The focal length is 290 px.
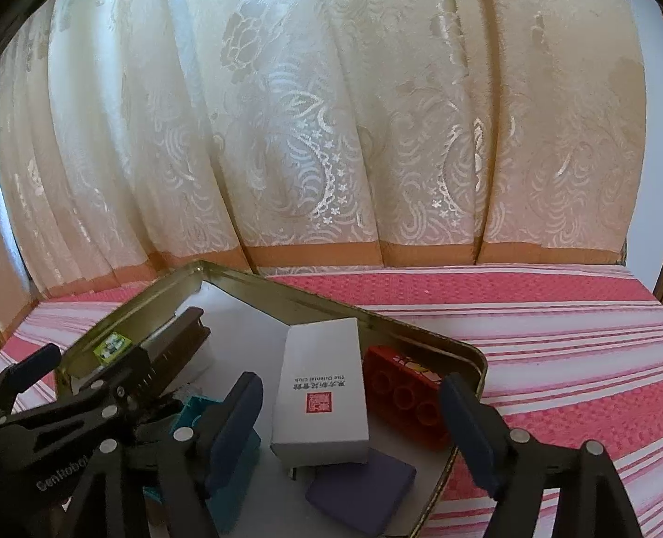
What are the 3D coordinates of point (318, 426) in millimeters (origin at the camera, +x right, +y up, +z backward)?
(-6, -63, -104)

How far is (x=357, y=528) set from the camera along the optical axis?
81 mm

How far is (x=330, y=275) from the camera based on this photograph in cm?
31.5

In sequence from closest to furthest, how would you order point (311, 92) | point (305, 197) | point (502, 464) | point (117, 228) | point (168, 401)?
point (502, 464), point (168, 401), point (311, 92), point (305, 197), point (117, 228)

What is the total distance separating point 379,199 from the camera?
0.931ft

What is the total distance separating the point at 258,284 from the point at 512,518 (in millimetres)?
226

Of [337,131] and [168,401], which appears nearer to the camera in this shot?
[168,401]

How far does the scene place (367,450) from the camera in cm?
10.0

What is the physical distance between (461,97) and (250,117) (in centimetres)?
19.4

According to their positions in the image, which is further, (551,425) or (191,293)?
(191,293)

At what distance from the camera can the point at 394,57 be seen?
0.204m

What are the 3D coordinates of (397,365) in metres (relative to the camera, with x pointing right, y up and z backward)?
(0.034, -0.049, -0.139)

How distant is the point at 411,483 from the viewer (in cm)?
9.8

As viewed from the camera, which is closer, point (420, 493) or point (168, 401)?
point (420, 493)

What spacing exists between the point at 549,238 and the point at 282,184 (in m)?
0.311

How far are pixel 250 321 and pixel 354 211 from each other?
14.5 cm

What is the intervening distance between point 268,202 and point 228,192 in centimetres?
5.2

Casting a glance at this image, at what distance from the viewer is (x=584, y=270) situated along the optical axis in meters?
0.260

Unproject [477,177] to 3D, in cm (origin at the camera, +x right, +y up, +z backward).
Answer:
(14.3, 9.6, -24.9)

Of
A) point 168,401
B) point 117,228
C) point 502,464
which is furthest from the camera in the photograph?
point 117,228

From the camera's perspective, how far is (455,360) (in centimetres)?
14.1

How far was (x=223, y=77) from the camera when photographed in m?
0.228

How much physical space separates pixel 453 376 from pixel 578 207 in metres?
0.302
